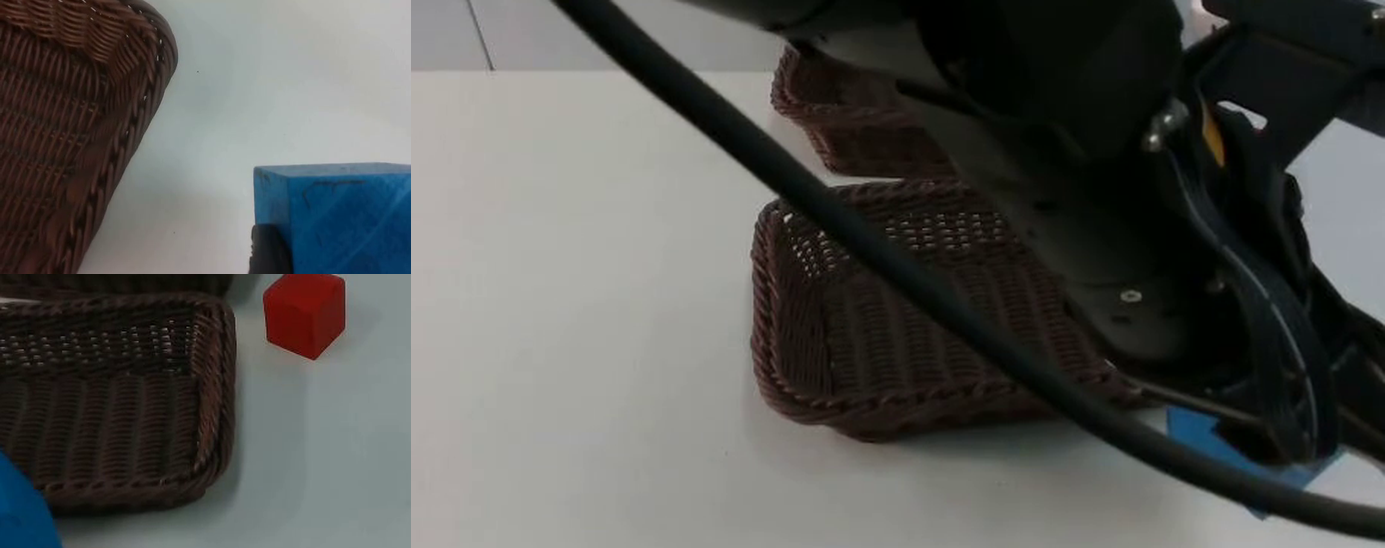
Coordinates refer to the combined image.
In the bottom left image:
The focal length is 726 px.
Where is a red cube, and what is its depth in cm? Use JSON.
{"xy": [303, 309], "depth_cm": 55.9}
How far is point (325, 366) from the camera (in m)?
0.588
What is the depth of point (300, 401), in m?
0.563
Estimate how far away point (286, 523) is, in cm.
48.7
